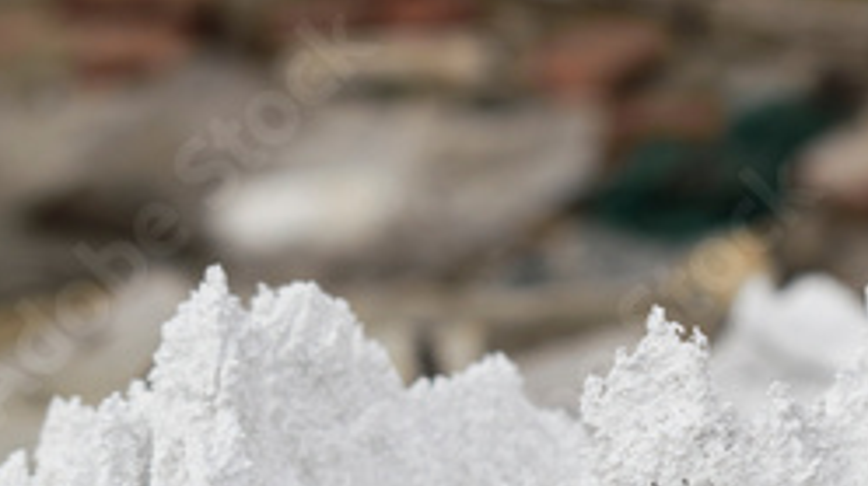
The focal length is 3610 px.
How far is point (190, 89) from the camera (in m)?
2.172
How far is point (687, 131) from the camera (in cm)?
207.9
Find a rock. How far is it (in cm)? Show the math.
Location: (404, 190)
Edges: (208, 229), (596, 152)
Size in pixels = √((596 − 208)² + (229 − 152)²) = 396 px
Physical size ≈ 22.0 cm
Distance from the camera = focal length × physical size ÷ size in pixels = 3610 × 22.0 ÷ 396 = 200.6 cm
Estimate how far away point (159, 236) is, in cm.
200.2
